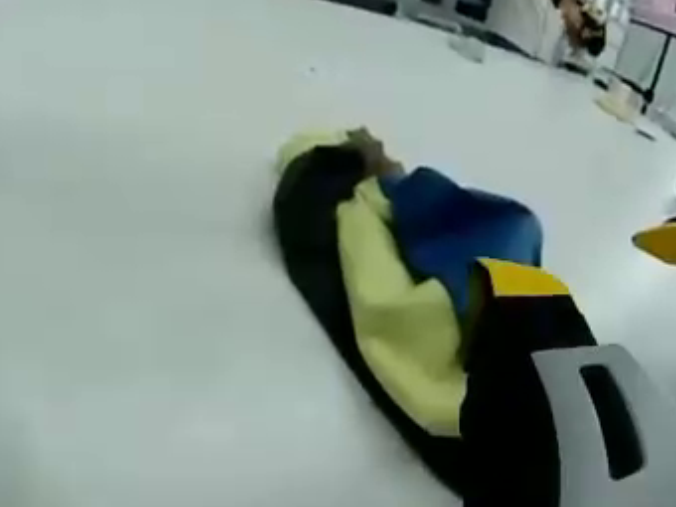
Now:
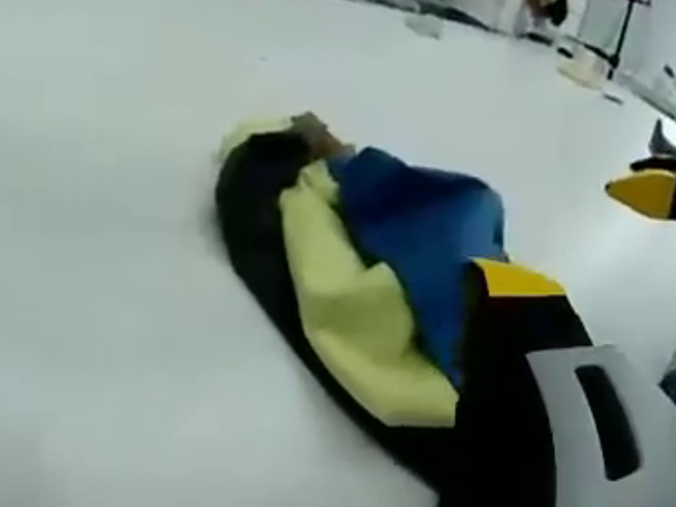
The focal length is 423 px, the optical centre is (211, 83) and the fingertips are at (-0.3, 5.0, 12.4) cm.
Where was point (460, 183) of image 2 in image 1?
[504, 207]
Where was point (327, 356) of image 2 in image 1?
[376, 366]
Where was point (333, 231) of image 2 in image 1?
[385, 245]
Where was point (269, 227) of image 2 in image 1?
[326, 238]
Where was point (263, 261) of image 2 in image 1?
[318, 270]
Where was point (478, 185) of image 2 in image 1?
[519, 209]
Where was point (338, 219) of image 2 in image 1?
[390, 234]
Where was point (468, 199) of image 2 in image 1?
[510, 222]
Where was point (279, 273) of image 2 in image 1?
[333, 283]
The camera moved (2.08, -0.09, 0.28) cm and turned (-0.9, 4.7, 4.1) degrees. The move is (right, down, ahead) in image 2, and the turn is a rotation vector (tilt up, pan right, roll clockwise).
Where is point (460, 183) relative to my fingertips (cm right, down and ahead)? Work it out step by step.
Same point in image 1: (504, 207)
Lens distortion: too large to triangulate
Estimated depth ~ 23.9 cm
Right of the camera ~ 16.4 cm
Down from the camera ~ 6.6 cm
Offset = (right, down, depth) - fingertips = (16.4, 6.6, 23.9) - (-0.3, 5.0, 12.4) = (16.7, 1.6, 11.5) cm
Between the fingers? no
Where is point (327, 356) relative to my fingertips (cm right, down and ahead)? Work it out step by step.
Same point in image 1: (376, 366)
Lens distortion: too large to triangulate
Estimated depth ~ 16.5 cm
Right of the camera ~ 5.5 cm
Down from the camera ~ 13.0 cm
Offset = (right, down, depth) - fingertips = (5.5, 13.0, 16.5) - (-0.3, 5.0, 12.4) = (5.8, 8.0, 4.1) cm
Between the fingers? no
